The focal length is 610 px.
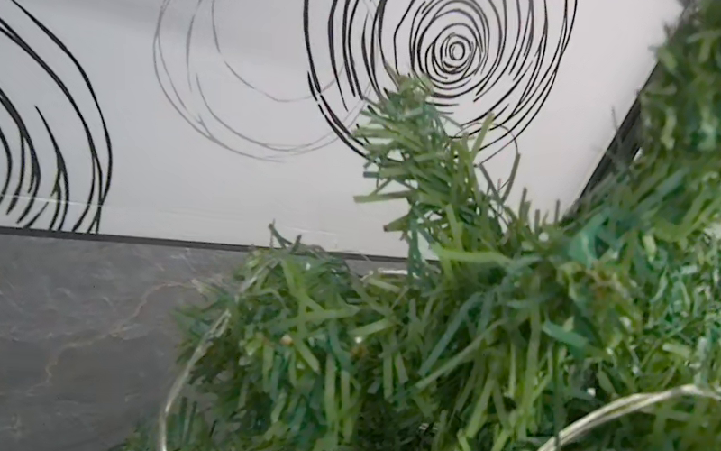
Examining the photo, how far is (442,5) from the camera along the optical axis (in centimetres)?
67.1

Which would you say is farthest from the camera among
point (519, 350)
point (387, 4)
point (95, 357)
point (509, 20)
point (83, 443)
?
point (509, 20)

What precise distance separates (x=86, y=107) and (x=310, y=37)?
203 mm

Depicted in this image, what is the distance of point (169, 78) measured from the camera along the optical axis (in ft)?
2.054

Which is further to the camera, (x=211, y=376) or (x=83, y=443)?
(x=83, y=443)

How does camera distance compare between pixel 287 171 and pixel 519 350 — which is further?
pixel 287 171

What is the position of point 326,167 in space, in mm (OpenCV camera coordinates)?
(-31, -55, 726)

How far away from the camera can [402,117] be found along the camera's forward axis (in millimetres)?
188

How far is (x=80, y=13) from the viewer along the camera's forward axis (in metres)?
0.580

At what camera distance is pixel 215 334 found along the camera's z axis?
0.567 feet

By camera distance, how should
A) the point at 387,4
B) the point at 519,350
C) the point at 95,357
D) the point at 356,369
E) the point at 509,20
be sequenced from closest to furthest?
the point at 519,350
the point at 356,369
the point at 95,357
the point at 387,4
the point at 509,20

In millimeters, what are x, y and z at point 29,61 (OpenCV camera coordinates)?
(-252, -112, 587)

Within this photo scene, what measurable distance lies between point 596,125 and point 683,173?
77.8 cm

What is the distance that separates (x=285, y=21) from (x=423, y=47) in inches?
5.74

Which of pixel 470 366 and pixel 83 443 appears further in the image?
pixel 83 443

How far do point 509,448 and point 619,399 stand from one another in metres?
0.025

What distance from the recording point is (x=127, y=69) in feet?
2.009

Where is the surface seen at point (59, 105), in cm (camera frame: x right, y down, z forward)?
(-24.3, -8.5, 60.9)

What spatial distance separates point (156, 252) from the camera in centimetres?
63.9

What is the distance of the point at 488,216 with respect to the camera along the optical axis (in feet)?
0.528

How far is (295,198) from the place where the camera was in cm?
73.2

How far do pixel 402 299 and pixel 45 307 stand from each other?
1.526 feet

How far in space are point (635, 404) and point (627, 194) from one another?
0.041 m
